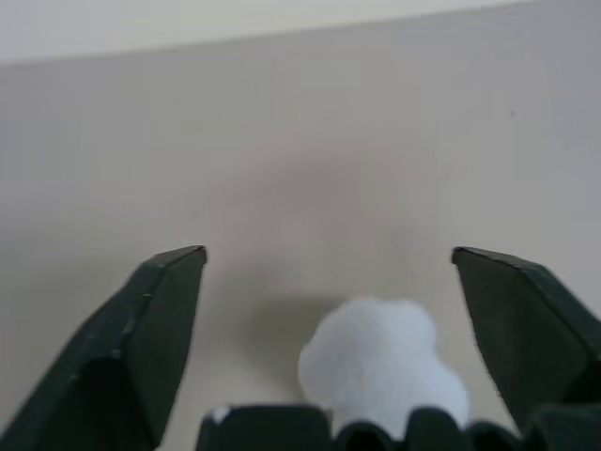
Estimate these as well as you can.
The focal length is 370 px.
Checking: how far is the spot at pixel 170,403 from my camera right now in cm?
7.3 centimeters
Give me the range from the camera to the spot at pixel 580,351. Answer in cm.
6.0 centimeters
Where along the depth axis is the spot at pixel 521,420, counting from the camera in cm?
7.1 centimeters
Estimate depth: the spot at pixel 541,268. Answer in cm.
7.6 centimeters
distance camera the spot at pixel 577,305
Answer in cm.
6.7 centimeters
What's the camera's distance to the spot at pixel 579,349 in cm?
6.1 centimeters
